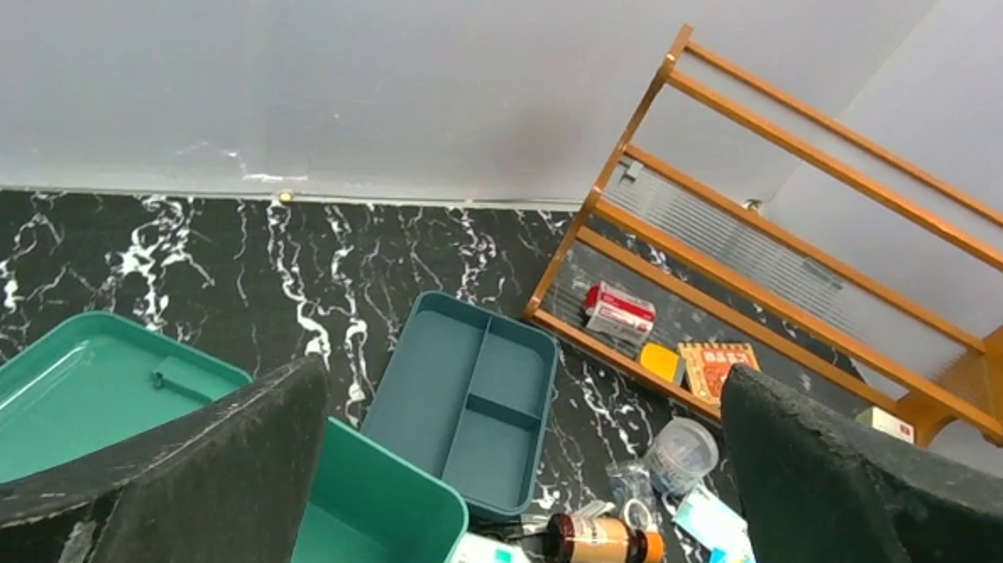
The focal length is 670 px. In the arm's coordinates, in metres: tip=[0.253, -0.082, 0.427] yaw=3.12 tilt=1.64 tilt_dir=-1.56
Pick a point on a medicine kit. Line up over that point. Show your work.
Medicine kit: pixel (381, 535)
Going straight down, the gripper lands: below the image
Offset right in the image ~ 0.033 m
Offset up in the image ~ 0.131 m
Image right, in the arm's axes = (cos(yaw), sin(yaw)) = (cos(3.12), sin(3.12)) = (-1.000, 0.022)
Image up, in the arm's axes = (-sin(yaw), cos(yaw)) = (-0.022, -1.000)
Move = offset right * image right + offset up * image up = 0.033 * (-1.000, 0.022) + 0.131 * (-0.022, -1.000) = (-0.036, -0.130) m
Target = tip + move = (0.253, -0.082) + (-0.036, -0.130) = (0.217, -0.212) m
Length of the move = sqrt((-0.036)**2 + (-0.130)**2) = 0.135 m
Lined up before moving (within 0.02 m)? 0.135 >= 0.02, so no
